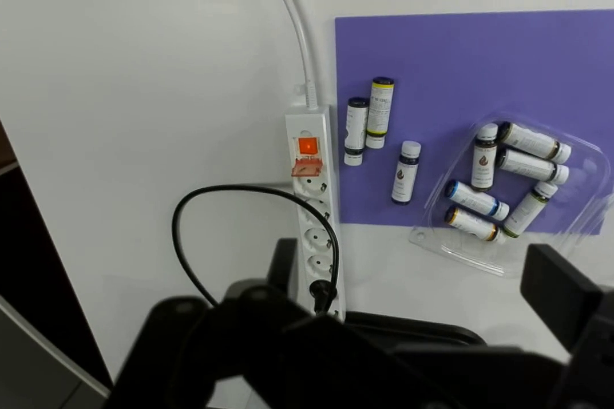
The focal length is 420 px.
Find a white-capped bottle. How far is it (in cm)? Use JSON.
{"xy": [405, 173], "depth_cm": 50.2}
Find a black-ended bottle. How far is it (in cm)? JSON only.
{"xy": [356, 128], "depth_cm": 48.5}
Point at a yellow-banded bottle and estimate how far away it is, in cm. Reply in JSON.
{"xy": [379, 112], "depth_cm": 47.2}
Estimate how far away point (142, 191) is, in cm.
60.3
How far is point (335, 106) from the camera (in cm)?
50.0
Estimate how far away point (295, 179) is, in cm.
51.4
